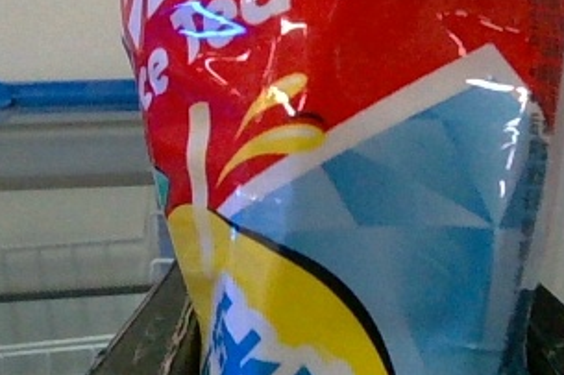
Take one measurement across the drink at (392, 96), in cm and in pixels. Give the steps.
Actual size ≈ 4.2 cm
Opposite edges: (139, 96), (559, 96)
Apparent size = 559 − 139 = 420 px
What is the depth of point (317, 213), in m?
0.07
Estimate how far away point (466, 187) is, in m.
0.07
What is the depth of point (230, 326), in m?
0.07
